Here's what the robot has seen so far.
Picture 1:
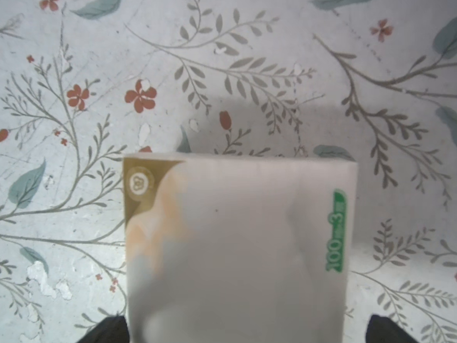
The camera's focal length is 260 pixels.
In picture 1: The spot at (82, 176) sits 15.8 centimeters from the camera.
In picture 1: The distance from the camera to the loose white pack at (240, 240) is 8.9 centimeters.
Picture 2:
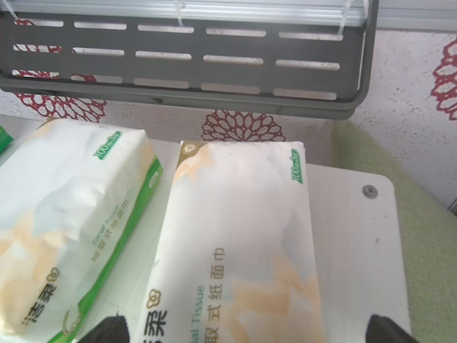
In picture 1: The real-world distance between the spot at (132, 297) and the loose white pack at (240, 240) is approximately 4.5 centimeters.
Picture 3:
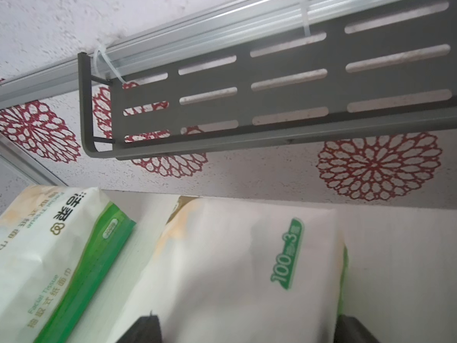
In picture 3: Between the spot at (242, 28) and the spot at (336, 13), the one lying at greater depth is the spot at (242, 28).
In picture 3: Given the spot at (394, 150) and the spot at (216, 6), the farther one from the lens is the spot at (394, 150).
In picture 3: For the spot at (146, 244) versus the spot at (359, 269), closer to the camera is the spot at (359, 269).
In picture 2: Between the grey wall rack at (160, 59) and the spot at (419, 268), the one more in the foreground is the spot at (419, 268).
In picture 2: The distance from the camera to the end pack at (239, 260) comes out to 12.5 centimeters.
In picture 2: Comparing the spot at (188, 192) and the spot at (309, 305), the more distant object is the spot at (188, 192).
